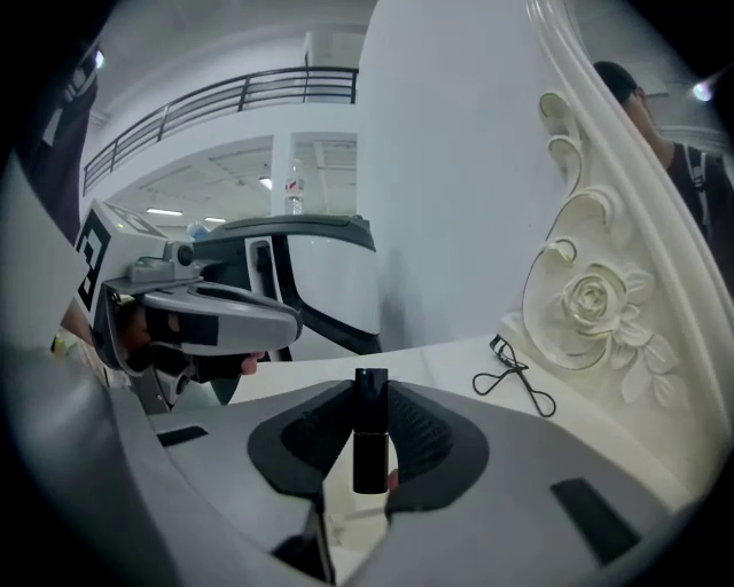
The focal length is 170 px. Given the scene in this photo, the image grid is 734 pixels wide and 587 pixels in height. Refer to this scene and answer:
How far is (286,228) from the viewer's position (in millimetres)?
397

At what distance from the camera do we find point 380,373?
0.369 ft

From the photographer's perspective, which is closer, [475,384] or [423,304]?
[475,384]

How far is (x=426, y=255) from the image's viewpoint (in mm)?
490

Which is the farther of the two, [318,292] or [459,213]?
[318,292]

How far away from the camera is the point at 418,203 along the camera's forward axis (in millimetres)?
500

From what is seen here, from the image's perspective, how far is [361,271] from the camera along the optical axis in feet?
1.651

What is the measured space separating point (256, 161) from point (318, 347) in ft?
11.036

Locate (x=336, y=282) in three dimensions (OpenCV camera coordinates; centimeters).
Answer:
(-9.5, -3.9, 46.9)

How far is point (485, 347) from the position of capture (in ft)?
0.646

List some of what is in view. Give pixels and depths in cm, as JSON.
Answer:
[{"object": "upright black tube", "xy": [369, 430], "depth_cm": 9.5}]

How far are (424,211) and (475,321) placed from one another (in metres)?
0.337

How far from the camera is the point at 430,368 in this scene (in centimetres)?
17.9

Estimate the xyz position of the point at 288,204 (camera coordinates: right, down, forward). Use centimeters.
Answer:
(-29.3, -32.6, 53.8)

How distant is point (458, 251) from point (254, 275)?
49.5 centimetres

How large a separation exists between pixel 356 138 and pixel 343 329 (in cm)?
236.6

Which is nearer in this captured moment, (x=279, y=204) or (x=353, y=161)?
(x=279, y=204)

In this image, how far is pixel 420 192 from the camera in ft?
1.553
